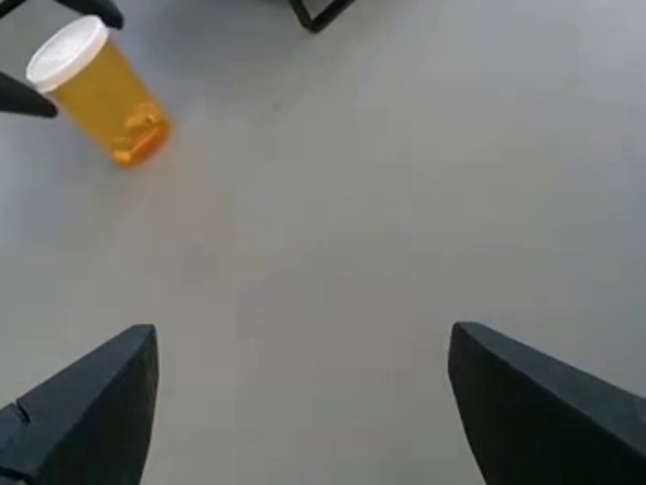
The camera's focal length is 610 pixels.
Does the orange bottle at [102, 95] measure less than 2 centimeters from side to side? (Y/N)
N.
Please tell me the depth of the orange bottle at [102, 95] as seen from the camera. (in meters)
0.287 meters.
